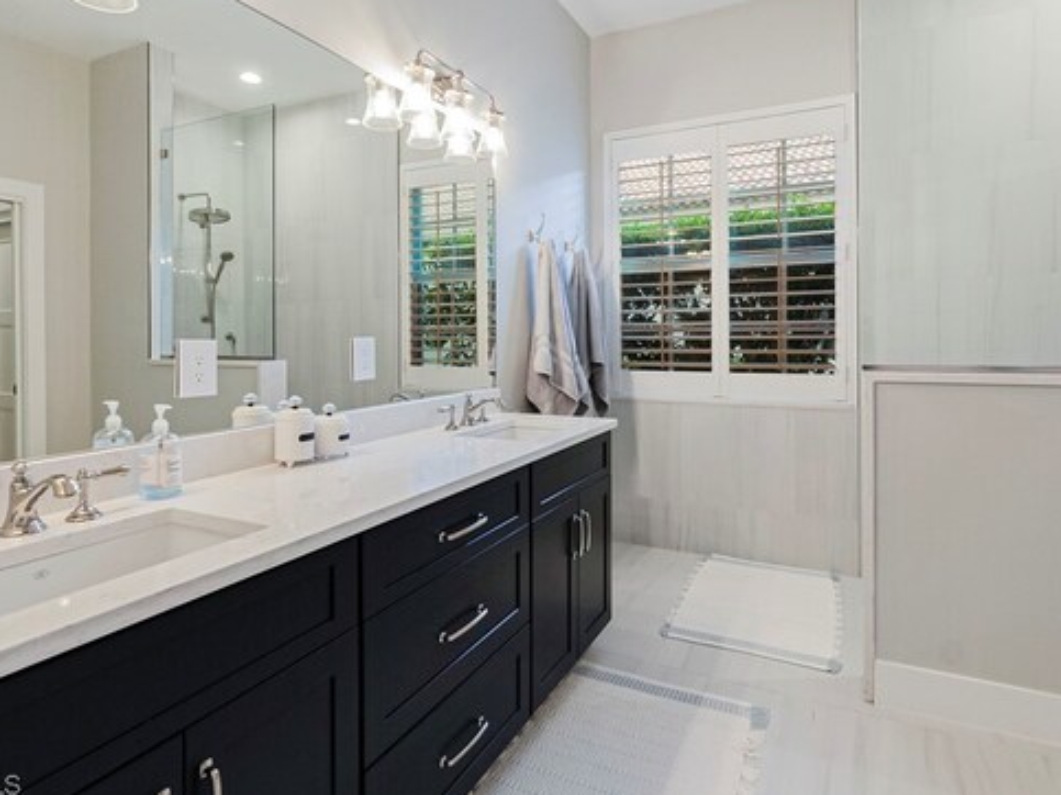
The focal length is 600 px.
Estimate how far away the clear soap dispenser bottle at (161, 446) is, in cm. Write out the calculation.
Edge pixels: (161, 403), (161, 500)
True size ≈ 19.6 cm
Size in pixels = 500 - 403 = 97 px
Depth = focal length · true size / size in pixels = 600 · 19.6 / 97 = 121.2 cm
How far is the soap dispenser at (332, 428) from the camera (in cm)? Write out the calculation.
Edge pixels: (329, 402), (329, 460)
True size ≈ 15.5 cm
Size in pixels = 460 - 402 = 58 px
Depth = focal length · true size / size in pixels = 600 · 15.5 / 58 = 160.3 cm
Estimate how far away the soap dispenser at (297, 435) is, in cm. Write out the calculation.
Edge pixels: (293, 396), (292, 467)
True size ≈ 18.0 cm
Size in pixels = √((293 - 292)² + (467 - 396)²) = 71 px
Depth = focal length · true size / size in pixels = 600 · 18.0 / 71 = 152.1 cm
